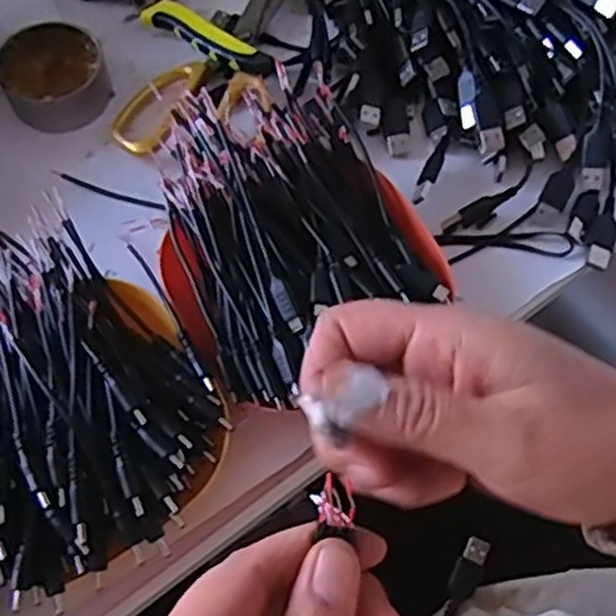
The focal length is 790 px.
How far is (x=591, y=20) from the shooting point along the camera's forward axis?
470 millimetres

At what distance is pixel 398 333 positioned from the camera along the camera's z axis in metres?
0.260

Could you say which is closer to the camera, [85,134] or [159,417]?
[159,417]

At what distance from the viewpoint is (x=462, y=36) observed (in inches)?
19.12

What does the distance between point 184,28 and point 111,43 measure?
0.179 ft

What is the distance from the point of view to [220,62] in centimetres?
51.3

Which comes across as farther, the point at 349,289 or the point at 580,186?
the point at 580,186

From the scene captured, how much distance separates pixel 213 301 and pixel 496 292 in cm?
16.0

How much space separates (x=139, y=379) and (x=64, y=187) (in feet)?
0.522

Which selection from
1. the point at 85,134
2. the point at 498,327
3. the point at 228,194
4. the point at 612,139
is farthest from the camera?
the point at 85,134

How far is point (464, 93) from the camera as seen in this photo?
478 mm

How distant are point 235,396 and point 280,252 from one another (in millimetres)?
76

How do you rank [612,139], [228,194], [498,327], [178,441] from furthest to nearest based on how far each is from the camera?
1. [612,139]
2. [228,194]
3. [178,441]
4. [498,327]

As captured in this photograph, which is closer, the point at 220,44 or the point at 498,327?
the point at 498,327

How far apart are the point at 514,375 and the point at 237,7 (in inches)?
15.13

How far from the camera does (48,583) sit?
13.41 inches

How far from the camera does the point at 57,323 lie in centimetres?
38.2

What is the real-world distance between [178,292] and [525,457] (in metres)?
0.228

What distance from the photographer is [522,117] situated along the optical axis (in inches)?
18.27

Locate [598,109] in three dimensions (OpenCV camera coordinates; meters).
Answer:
(0.167, -0.114, 0.463)

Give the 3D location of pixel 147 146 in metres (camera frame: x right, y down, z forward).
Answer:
(-0.097, -0.097, 0.492)

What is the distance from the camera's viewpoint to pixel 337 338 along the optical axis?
265 mm

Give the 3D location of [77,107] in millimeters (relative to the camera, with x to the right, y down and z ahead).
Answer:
(-144, -124, 510)
